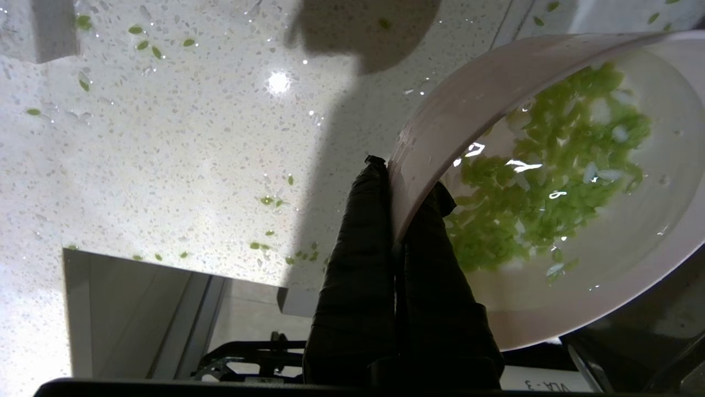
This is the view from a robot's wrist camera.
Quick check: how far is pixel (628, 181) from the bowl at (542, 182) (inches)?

About 1.3 in.

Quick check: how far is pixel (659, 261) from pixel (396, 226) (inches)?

About 4.8 in.

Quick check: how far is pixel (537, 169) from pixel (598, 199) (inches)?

About 1.2 in.

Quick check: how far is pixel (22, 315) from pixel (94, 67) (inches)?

About 10.4 in.

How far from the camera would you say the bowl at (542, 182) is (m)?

About 0.150 m.

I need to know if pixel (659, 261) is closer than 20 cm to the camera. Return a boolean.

True

